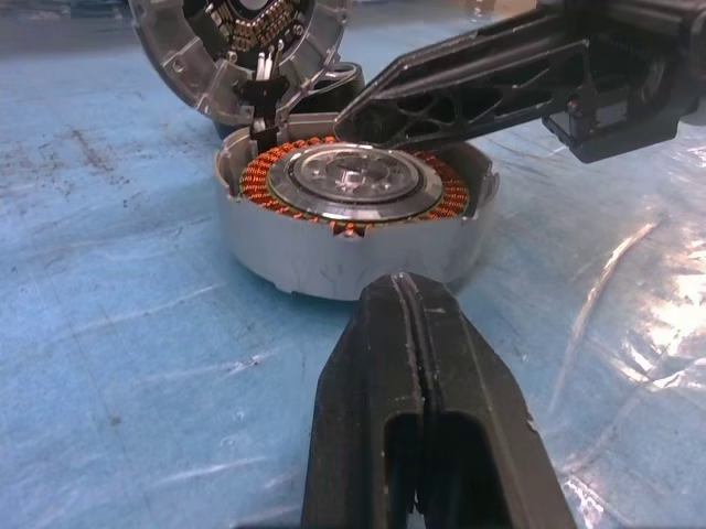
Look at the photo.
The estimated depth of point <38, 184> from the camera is 7.3 inches.
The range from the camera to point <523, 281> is 6.2 inches.
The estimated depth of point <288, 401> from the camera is 4.3 inches.
